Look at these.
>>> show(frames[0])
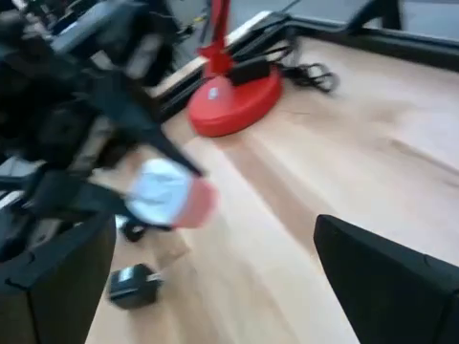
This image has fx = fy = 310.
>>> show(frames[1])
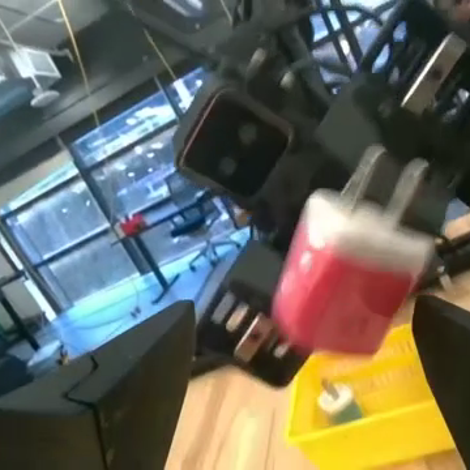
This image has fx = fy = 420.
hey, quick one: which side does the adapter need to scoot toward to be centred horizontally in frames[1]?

Left

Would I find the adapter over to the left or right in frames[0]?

Left

